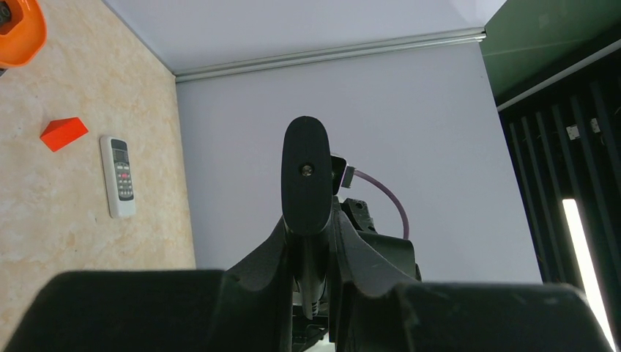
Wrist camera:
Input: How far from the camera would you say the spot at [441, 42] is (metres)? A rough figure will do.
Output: 0.96
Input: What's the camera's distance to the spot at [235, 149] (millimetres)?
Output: 923
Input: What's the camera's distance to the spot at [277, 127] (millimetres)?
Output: 934
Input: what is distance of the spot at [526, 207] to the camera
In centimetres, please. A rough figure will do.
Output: 242
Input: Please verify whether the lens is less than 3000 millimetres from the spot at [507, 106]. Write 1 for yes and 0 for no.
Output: 1
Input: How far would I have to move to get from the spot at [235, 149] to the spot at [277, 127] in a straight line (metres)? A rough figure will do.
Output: 0.14
